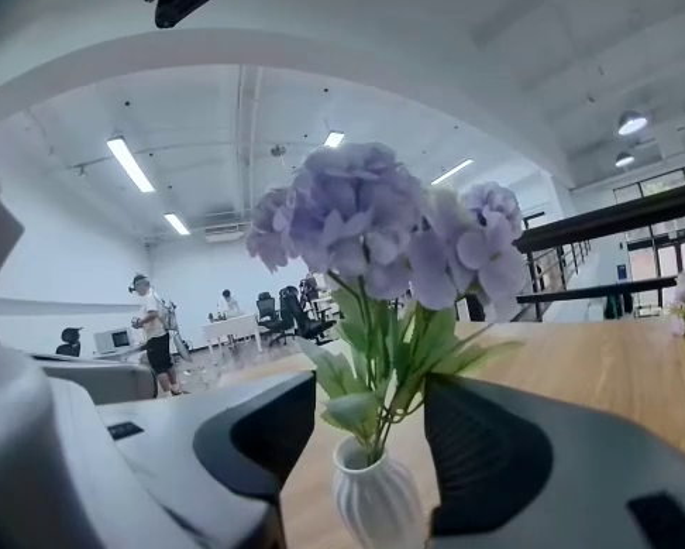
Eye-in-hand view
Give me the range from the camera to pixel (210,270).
16 feet
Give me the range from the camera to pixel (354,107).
8 feet
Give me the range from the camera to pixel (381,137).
11 feet
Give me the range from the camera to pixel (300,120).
9 feet
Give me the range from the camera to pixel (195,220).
15 feet
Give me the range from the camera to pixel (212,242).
16 feet
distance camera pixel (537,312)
4 feet
